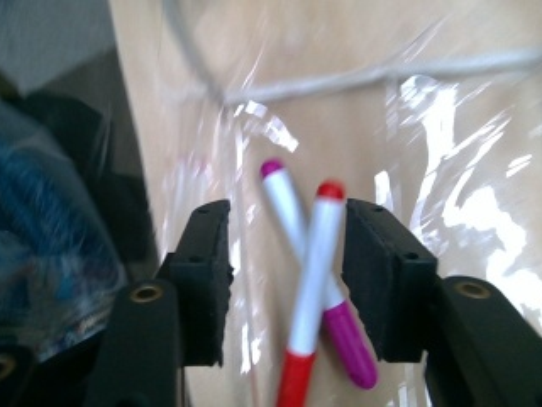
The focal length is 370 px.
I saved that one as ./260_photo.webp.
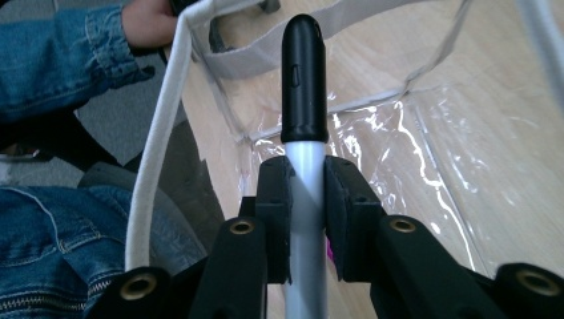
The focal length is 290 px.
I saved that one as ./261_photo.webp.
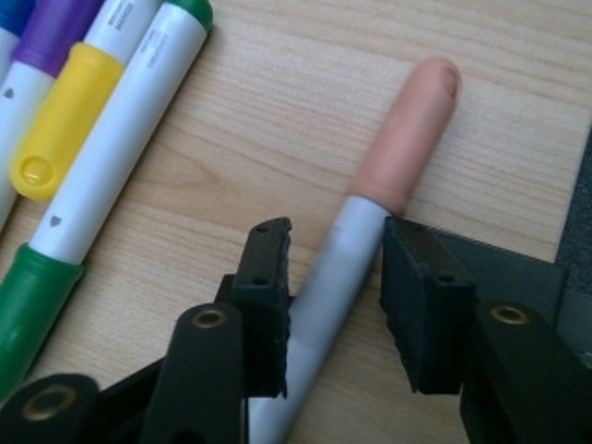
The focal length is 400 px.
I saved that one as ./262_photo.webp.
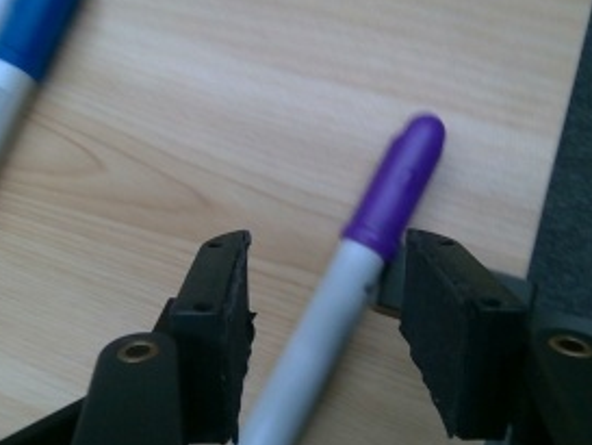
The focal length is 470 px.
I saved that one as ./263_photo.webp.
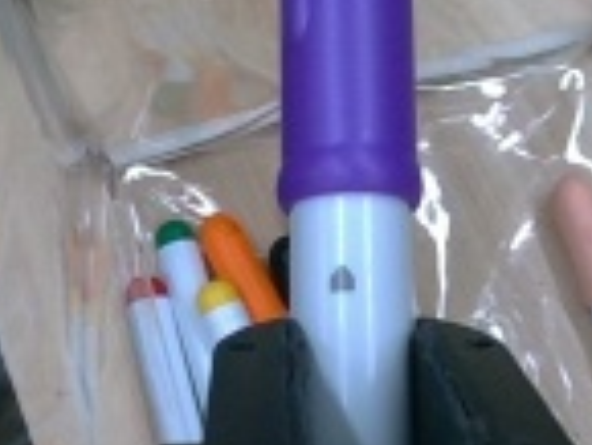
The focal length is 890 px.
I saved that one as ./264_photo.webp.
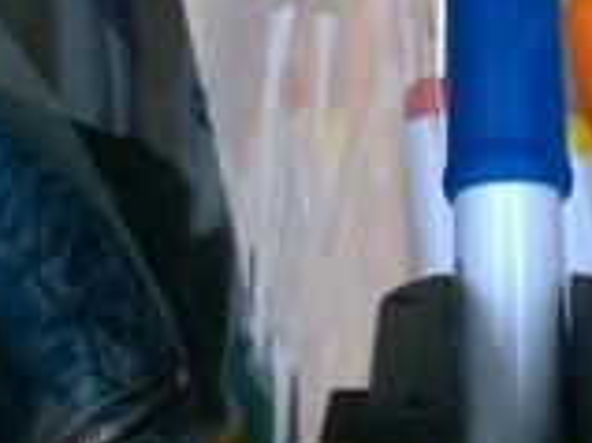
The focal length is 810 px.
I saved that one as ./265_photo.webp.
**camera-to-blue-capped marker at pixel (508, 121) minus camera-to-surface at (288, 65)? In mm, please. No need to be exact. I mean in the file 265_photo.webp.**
-92 millimeters.

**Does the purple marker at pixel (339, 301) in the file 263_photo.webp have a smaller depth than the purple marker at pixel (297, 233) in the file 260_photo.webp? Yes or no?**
Yes.

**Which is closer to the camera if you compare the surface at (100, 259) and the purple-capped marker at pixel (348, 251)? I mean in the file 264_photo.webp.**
The purple-capped marker at pixel (348, 251).

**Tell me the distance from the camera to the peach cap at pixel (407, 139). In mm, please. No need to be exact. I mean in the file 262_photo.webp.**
113 millimeters.

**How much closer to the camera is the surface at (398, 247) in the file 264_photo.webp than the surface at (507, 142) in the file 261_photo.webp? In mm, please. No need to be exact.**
188 millimeters.

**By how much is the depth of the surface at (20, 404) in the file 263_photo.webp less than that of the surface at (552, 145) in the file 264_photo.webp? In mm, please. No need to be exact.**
194 millimeters.

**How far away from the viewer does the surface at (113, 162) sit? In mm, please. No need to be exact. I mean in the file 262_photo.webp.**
115 millimeters.

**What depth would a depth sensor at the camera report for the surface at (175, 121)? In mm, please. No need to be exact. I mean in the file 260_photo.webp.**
232 millimeters.

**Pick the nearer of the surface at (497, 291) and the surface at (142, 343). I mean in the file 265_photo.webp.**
The surface at (497, 291).

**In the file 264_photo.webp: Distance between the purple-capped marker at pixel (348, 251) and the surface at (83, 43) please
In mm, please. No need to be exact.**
263 millimeters.

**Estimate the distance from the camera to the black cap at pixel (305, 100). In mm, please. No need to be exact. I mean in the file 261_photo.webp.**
104 millimeters.

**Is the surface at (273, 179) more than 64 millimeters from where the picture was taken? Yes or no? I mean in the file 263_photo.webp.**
Yes.

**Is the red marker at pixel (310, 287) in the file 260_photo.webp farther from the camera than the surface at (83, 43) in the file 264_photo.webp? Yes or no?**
No.

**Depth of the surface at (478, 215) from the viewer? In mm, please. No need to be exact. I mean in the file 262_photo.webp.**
118 millimeters.

